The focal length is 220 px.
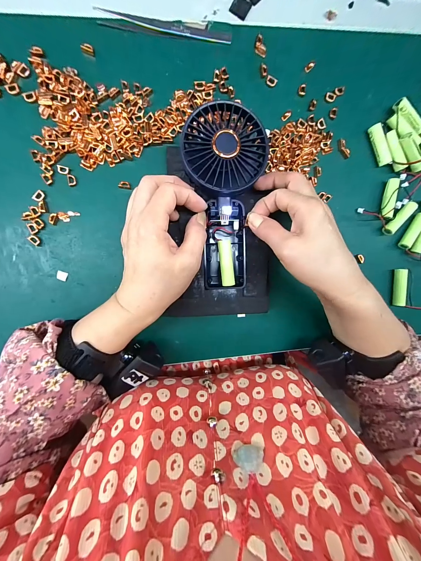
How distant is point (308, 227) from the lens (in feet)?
0.635

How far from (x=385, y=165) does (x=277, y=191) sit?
19.0 cm

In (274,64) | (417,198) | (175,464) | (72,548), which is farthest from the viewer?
(417,198)

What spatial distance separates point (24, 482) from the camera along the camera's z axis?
187 millimetres

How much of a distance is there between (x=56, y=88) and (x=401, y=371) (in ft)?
1.548

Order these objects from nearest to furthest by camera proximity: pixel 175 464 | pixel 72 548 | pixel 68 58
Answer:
pixel 72 548, pixel 175 464, pixel 68 58

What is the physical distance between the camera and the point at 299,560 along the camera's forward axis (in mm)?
140

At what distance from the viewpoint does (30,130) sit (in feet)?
0.787

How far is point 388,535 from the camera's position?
0.475 ft

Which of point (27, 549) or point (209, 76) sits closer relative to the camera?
point (27, 549)

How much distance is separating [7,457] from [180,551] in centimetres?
16.1

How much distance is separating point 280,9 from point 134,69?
194 millimetres

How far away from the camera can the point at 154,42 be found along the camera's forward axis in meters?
0.251

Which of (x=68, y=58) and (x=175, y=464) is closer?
(x=175, y=464)

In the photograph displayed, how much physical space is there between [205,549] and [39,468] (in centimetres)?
16.5

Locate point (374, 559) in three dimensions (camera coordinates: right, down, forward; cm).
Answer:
(10.4, 17.7, 14.2)

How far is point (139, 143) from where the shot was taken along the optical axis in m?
0.254

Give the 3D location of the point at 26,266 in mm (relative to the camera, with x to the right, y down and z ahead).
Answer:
(-206, -16, 250)

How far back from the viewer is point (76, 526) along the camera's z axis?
151 millimetres

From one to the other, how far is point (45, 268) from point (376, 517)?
1.188ft

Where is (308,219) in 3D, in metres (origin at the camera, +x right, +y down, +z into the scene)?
(0.085, -0.052, 0.193)

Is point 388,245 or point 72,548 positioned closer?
point 72,548

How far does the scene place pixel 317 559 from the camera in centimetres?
14.1
